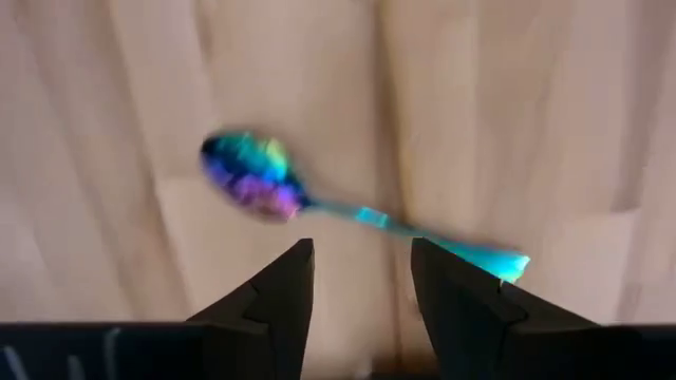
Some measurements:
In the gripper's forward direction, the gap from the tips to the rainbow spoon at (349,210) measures 9cm.
